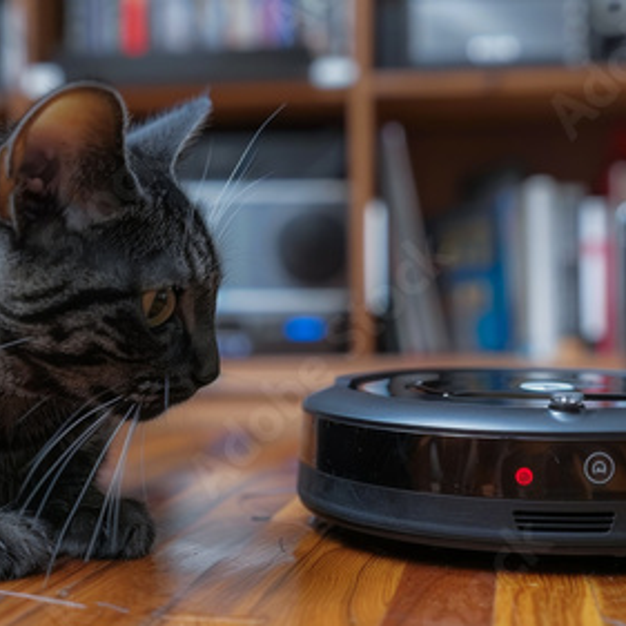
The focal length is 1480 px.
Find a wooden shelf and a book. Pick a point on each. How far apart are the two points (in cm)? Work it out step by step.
Wooden shelf: pixel (538, 83), depth: about 192.0 cm
Book: pixel (408, 252), depth: about 200.7 cm
Difference in the image plane: about 27.1 cm
Depth difference = 200.7 - 192.0 = 8.7 cm
Straight-line distance = sqrt(difference in the image plane^2 + depth difference^2) = sqrt(27.1^2 + 8.7^2) = 28.5 cm
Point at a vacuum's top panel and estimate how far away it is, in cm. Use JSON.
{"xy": [551, 404], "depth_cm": 99.5}
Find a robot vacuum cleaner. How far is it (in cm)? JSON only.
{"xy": [553, 460], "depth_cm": 96.3}
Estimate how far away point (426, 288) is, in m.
2.016
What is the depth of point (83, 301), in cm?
99.9
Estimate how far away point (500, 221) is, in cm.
201.6
